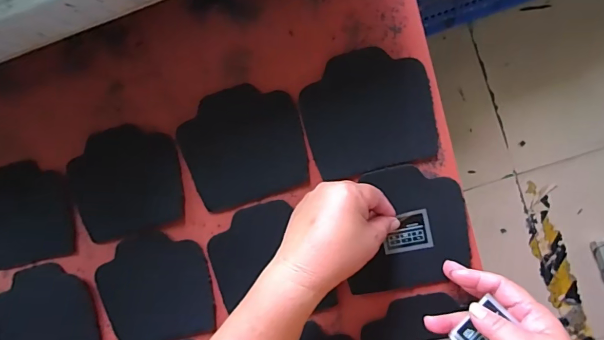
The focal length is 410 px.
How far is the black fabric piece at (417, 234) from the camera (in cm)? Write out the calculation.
Edges: (409, 166), (409, 288)
True size ≈ 12.1 cm
Apparent size = 288 - 166 = 122 px
Depth = focal length * true size / apparent size = 410 * 12.1 / 122 = 40.7 cm
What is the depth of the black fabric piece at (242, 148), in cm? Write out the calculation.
Edges: (186, 164), (301, 125)
True size ≈ 12.6 cm
Apparent size = sqrt((301 - 186)^2 + (164 - 125)^2) = 121 px
Depth = focal length * true size / apparent size = 410 * 12.6 / 121 = 42.7 cm
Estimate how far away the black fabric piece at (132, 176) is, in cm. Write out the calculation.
Edges: (73, 196), (180, 164)
True size ≈ 12.3 cm
Apparent size = sqrt((180 - 73)^2 + (196 - 164)^2) = 112 px
Depth = focal length * true size / apparent size = 410 * 12.3 / 112 = 45.0 cm
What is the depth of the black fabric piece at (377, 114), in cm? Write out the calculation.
Edges: (303, 125), (432, 95)
True size ≈ 13.2 cm
Apparent size = sqrt((432 - 303)^2 + (125 - 95)^2) = 132 px
Depth = focal length * true size / apparent size = 410 * 13.2 / 132 = 41.0 cm
